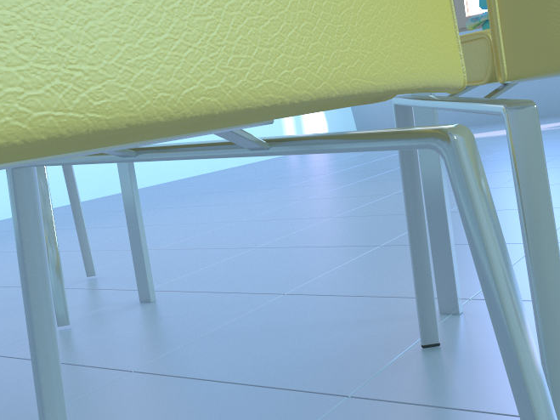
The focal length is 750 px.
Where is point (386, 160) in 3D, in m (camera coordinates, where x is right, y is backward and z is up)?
(0.54, -3.86, 0.26)

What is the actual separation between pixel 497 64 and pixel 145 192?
11.8 feet

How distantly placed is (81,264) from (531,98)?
4.24 metres

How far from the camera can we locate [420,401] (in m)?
0.83

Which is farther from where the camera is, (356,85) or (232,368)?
(232,368)

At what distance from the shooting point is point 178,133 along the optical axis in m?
0.25

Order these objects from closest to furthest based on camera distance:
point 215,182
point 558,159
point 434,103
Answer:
point 434,103, point 558,159, point 215,182

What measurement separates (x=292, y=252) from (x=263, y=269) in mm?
150

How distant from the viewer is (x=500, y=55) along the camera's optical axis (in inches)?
21.4

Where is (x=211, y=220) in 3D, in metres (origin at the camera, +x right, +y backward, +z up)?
(-0.23, -2.54, -0.04)

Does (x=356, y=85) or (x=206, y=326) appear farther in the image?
(x=206, y=326)

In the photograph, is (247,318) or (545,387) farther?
(247,318)

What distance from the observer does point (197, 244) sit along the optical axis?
2090mm

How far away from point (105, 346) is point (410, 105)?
0.66 meters

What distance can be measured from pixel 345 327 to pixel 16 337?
2.03 ft

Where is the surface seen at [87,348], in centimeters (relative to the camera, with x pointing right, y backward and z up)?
(-31, -123, -22)

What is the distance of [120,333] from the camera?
1.28 metres

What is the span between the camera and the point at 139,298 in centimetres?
149

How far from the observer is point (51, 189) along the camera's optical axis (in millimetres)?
3926

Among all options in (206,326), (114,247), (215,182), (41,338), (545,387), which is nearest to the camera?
(545,387)

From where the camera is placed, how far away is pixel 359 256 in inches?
63.9

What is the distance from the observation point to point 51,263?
137 cm

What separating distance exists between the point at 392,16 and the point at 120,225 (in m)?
2.57
